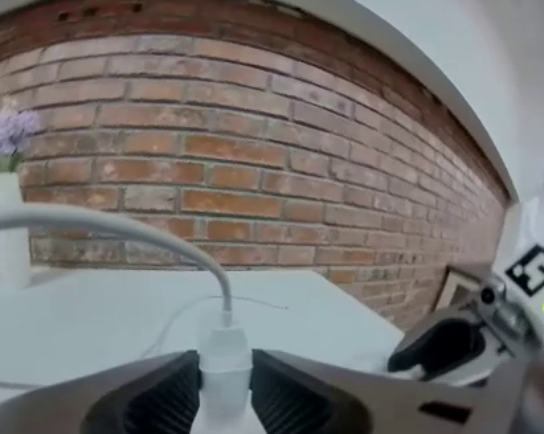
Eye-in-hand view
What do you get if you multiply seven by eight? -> Fifty-six
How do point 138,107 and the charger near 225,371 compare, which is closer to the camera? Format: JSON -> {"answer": "charger near 225,371"}
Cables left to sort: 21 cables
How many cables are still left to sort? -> 21 cables
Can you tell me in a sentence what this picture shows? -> A gripper's dark-tipped fingers are around a white plug-like object with a cable, in front of a white table and a brick wall.
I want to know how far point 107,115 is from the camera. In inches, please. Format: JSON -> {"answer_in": 12.5}
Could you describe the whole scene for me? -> A wide-angle view looks past a gripper's fingers, which are around a white plug-like piece with a cable curving away from it. Behind it are a white tabletop and a curved-looking brick wall, with purple flowers in a white vase on the left. On the right is another piece of grey and black equipment near a black-and-white square marker.
